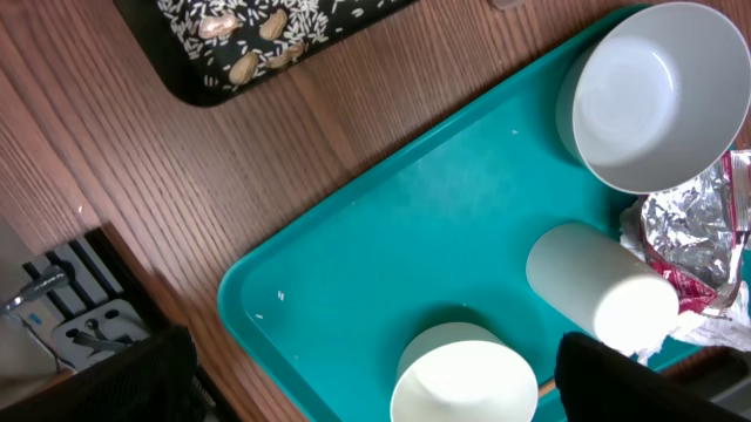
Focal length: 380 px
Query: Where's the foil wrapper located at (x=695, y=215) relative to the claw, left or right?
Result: It's right for the foil wrapper located at (x=695, y=215).
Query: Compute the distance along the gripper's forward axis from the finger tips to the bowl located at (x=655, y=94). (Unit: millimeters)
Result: Roughly 226 mm.
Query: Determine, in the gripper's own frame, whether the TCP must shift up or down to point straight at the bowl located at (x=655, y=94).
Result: In the tool frame, pointing straight at the bowl located at (x=655, y=94) requires the gripper to move up.
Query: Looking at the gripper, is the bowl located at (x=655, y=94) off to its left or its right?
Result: Pretty sure it's right.
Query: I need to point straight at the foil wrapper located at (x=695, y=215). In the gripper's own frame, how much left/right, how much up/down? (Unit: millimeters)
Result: In the gripper's frame, pointing the fingers straight at the foil wrapper located at (x=695, y=215) calls for a shift of 231 mm to the right and 50 mm down.
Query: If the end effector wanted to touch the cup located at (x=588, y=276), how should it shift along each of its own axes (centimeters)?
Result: The hand-frame displacement from the fingertips to the cup located at (x=588, y=276) is 14.4 cm to the right, 8.1 cm down and 14.2 cm forward.
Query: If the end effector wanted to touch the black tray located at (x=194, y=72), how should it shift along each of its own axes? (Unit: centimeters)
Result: Measured from the fingertips in the gripper's own frame, the black tray located at (x=194, y=72) lies 12.8 cm to the left, 4.3 cm up and 21.0 cm forward.
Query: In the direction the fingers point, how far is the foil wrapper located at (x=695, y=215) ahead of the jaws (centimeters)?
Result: 17.4 cm along the approach axis.
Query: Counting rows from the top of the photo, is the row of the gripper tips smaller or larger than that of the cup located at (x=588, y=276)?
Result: The row number is larger for the gripper tips.
